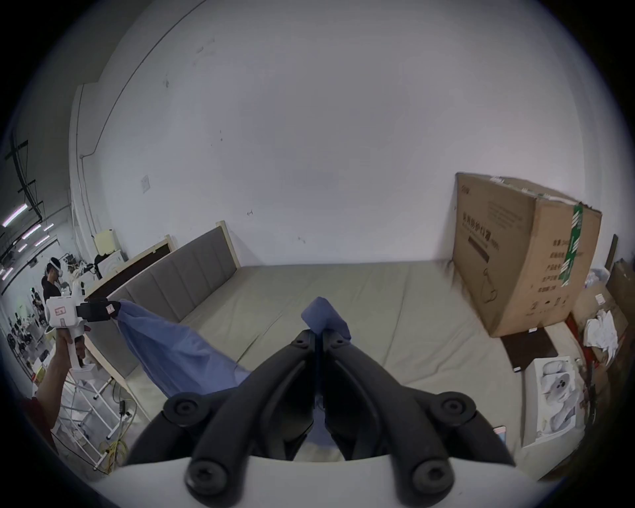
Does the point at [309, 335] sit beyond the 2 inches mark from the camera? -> yes
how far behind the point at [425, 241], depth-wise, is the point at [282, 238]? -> roughly 10.1 inches
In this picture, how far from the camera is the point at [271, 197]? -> roughly 43.5 inches
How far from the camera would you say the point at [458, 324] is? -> roughly 21.5 inches
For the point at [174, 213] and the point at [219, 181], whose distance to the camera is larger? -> the point at [174, 213]
